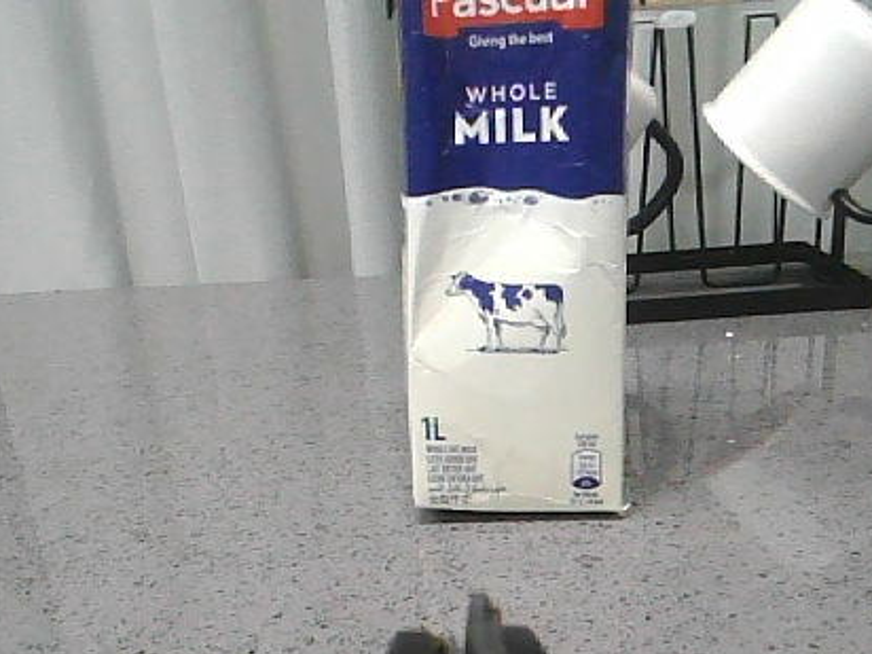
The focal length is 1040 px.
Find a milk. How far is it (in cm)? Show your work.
Location: (517, 255)
Endpoints: (405, 256), (623, 256)
Size in the image = 623 − 405 = 218 px
Actual size ≈ 7.0 cm
Distance = focal length × actual size / size in the image = 1040 × 7.0 / 218 = 33.4 cm
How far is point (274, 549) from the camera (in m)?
0.364
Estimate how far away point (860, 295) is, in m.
0.595
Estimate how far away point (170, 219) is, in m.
0.793
